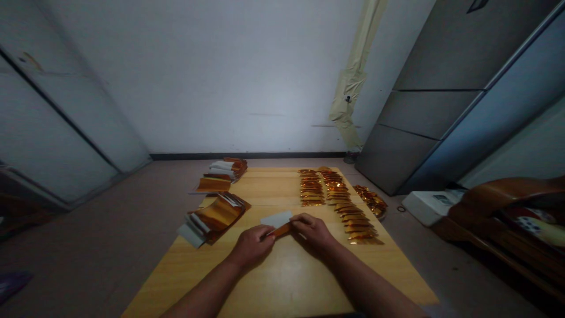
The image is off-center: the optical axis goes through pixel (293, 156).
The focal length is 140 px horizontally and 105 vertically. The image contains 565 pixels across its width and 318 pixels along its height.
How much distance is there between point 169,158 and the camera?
171.0 centimetres

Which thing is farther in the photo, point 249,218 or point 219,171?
point 219,171

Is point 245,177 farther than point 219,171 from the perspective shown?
Yes

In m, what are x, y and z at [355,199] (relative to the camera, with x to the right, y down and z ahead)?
(0.241, 0.221, 0.542)

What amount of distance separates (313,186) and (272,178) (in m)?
0.195

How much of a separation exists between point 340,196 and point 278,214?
0.258 meters

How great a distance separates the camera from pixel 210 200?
19.58 inches

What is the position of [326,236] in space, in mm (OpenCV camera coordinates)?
(78, 250, 331)

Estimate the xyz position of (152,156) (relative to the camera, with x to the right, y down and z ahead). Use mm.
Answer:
(-1712, -3, 1693)

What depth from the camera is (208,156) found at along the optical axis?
1832mm

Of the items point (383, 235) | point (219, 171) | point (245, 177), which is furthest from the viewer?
point (245, 177)

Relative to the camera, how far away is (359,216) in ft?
1.520

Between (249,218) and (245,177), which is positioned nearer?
(249,218)

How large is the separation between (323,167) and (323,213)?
33.8cm

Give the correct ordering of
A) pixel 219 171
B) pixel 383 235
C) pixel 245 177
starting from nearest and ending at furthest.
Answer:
pixel 383 235 < pixel 219 171 < pixel 245 177

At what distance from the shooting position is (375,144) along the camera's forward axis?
1.323 metres

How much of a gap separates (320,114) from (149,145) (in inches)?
75.48

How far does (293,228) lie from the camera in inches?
14.57

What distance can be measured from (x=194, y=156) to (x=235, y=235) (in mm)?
1775

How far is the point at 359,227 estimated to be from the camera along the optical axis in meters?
0.425

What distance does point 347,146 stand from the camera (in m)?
1.822

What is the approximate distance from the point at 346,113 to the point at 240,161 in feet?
4.589

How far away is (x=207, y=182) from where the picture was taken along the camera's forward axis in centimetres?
59.8
